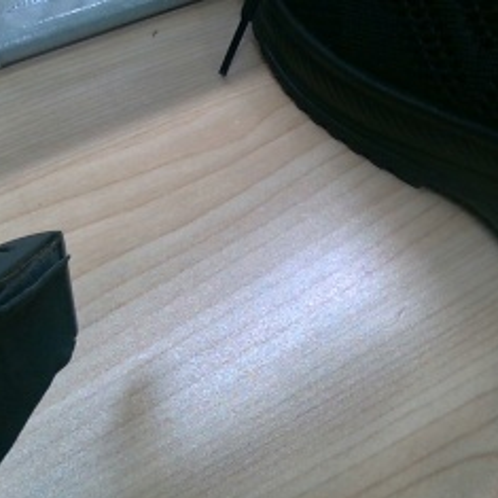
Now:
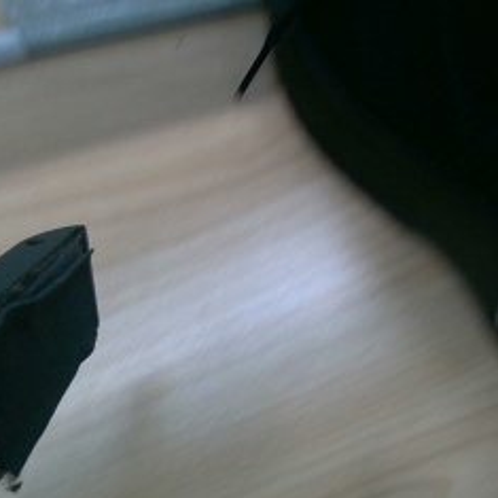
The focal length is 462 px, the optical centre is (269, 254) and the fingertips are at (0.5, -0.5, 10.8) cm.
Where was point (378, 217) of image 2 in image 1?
[382, 180]
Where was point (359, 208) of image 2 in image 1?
[360, 173]
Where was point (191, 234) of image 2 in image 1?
[187, 219]
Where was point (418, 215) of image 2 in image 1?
[427, 172]
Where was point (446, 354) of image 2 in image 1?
[483, 311]
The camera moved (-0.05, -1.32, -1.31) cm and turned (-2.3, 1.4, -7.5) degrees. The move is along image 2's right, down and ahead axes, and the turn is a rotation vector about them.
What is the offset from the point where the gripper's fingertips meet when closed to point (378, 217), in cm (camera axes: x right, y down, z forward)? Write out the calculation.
Same point in image 1: (382, 180)
Lens distortion: small
Corrected for the turn = (382, 180) rotated by (2.3, -1.4, 7.5) degrees = (381, 176)
Shift in y = 176 - 217 = -41 px
Pixels from centre = 176 - 254 = -78 px
Depth = (focal length * move down - pixels from centre * move ahead) / shift = (462 * (-1.32) - (-78) * (-1.31)) / (-41) = (-609.84 - 102.18) / (-41) = -712.02 / (-41) = 17.4 cm
Right of the camera = (x - centre x) * depth / focal length = (378 - 269) * 17.4 / 462 = 4.1 cm
Down from the camera = (y - centre y) * depth / focal length = (217 - 254) * 17.4 / 462 = -1.4 cm
Offset = (right, down, depth) - fingertips = (4.1, -1.4, 17.4) - (0.5, -0.5, 10.8) = (3.6, -0.9, 6.6) cm
Would the fingertips close on that exact spot? no
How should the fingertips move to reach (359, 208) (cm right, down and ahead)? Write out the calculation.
Same point in image 1: (360, 173)
Lens distortion: small
Corrected for the turn = (360, 173) rotated by (2.3, -1.4, 7.5) degrees = (360, 166)
Shift in y = 166 - 208 = -42 px
Pixels from centre = 166 - 254 = -88 px
Depth = (focal length * move down - pixels from centre * move ahead) / shift = (462 * (-1.32) - (-88) * (-1.31)) / (-42) = (-609.84 - 115.28) / (-42) = -725.12 / (-42) = 17.3 cm
Right of the camera = (x - centre x) * depth / focal length = (359 - 269) * 17.3 / 462 = 3.4 cm
Down from the camera = (y - centre y) * depth / focal length = (208 - 254) * 17.3 / 462 = -1.7 cm
Offset = (right, down, depth) - fingertips = (3.4, -1.7, 17.3) - (0.5, -0.5, 10.8) = (2.9, -1.2, 6.5) cm
Would the fingertips close on that exact spot? no
